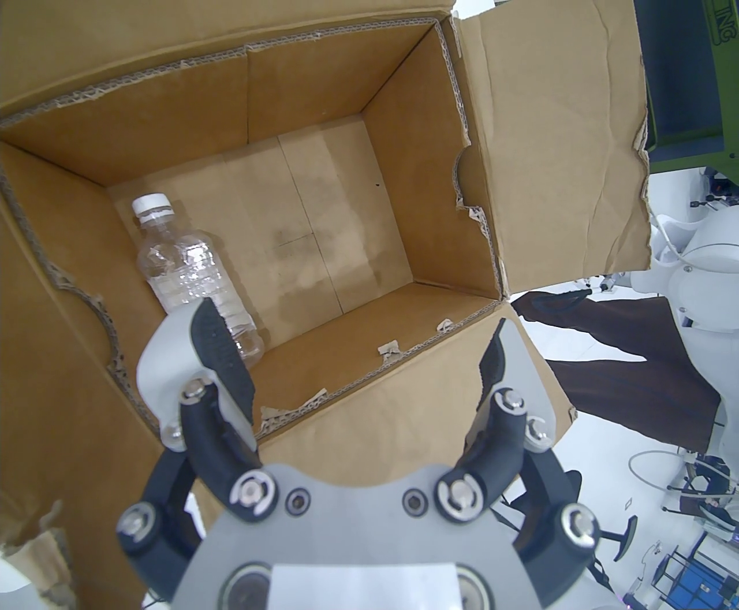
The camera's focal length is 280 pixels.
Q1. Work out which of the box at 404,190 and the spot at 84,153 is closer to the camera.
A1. spot at 84,153

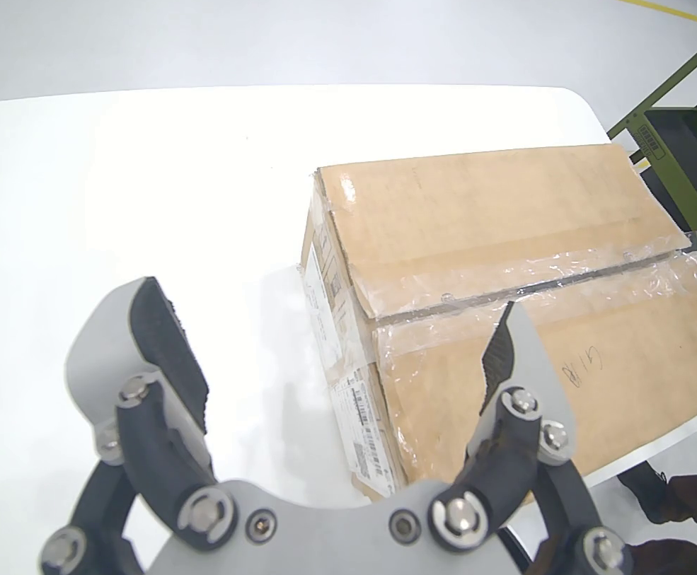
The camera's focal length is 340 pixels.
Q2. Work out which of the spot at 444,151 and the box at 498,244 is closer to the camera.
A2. box at 498,244

